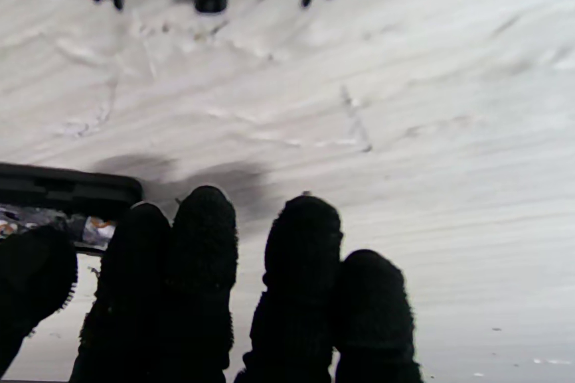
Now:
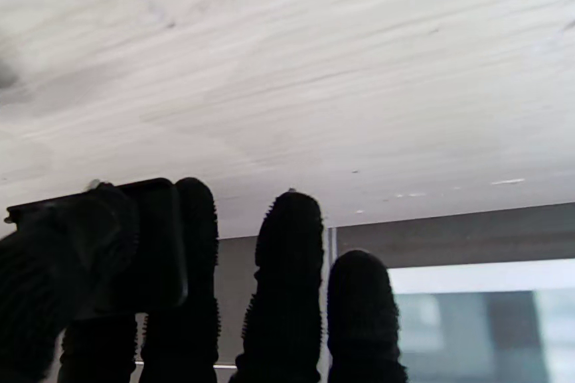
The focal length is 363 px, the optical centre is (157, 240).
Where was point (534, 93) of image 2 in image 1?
out of view
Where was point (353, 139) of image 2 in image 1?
[515, 293]
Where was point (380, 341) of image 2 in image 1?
moved
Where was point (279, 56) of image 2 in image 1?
[478, 193]
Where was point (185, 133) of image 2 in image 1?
hidden
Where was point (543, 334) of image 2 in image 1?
out of view
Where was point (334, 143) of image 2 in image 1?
[489, 295]
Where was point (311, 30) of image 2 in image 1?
[531, 166]
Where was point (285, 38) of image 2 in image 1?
[495, 174]
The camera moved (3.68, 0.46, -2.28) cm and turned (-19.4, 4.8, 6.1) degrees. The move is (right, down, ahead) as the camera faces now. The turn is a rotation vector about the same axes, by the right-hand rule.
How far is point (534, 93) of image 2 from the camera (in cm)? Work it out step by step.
Match in image 1: out of view, so can't triangulate
Depth by eye ≈ 14.2 cm
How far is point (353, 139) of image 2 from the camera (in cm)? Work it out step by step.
Match in image 1: (515, 293)
Lens distortion: too large to triangulate
Depth by eye ≈ 17.7 cm
